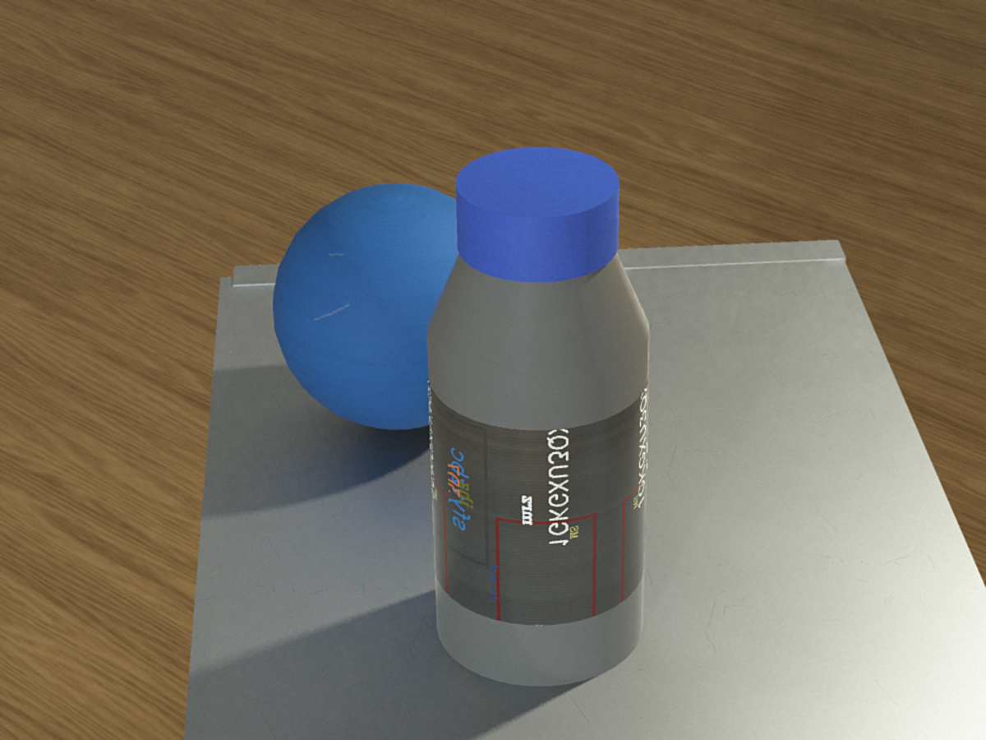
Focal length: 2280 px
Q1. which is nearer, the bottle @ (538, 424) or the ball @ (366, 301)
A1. bottle

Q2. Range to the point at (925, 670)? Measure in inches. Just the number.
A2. 17.8

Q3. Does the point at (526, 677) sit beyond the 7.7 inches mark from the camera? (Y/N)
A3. Y.

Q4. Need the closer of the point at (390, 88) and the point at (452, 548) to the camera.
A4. point at (452, 548)

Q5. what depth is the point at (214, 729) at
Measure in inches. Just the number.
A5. 17.3

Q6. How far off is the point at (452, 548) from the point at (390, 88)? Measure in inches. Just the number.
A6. 63.6

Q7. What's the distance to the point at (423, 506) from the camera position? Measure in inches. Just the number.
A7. 19.9

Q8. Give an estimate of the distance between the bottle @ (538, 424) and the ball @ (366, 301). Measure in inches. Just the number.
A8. 3.6

